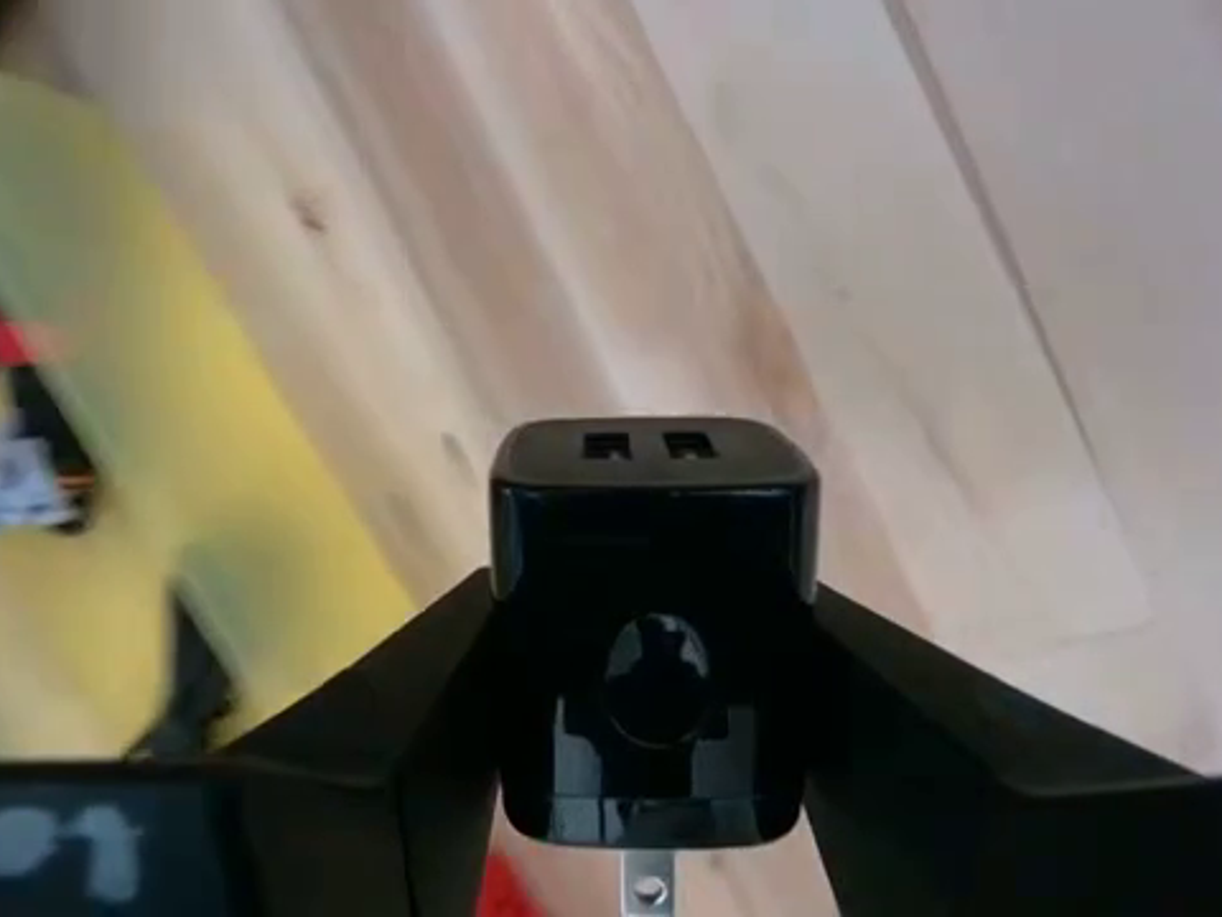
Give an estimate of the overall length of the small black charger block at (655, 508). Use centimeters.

I'd guess 4.4 cm.

